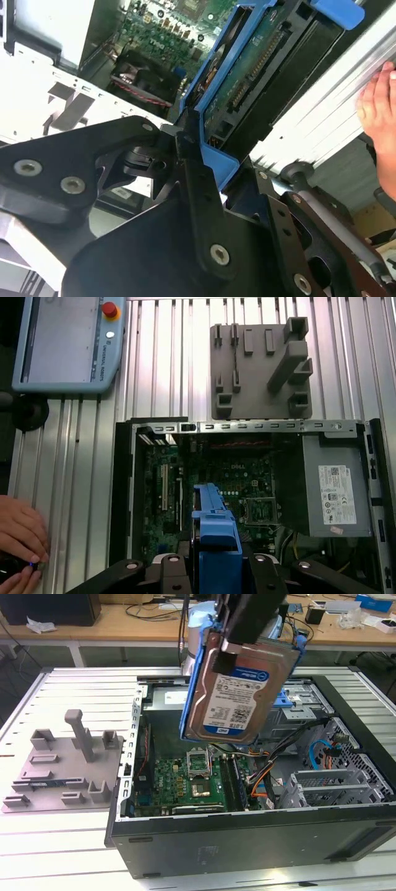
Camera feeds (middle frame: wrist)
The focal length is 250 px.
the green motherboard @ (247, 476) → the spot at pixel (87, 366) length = 40 cm
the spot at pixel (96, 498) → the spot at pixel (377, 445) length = 49 cm
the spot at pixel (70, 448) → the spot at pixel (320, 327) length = 61 cm
